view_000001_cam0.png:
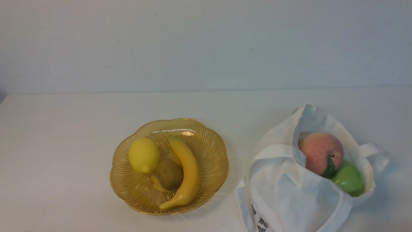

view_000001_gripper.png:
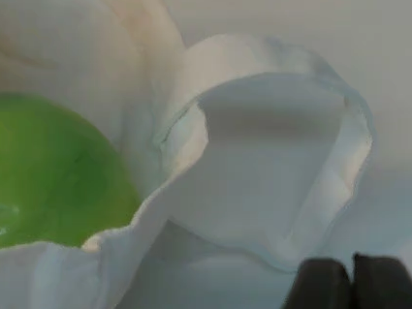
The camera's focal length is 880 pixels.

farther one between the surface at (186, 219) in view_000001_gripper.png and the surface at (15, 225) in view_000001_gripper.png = surface at (186, 219) in view_000001_gripper.png
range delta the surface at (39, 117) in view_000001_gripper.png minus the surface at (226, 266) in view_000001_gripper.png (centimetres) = -6.0
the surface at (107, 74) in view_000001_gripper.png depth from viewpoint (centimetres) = 35.7
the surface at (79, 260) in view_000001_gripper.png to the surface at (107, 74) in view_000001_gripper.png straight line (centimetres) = 14.5
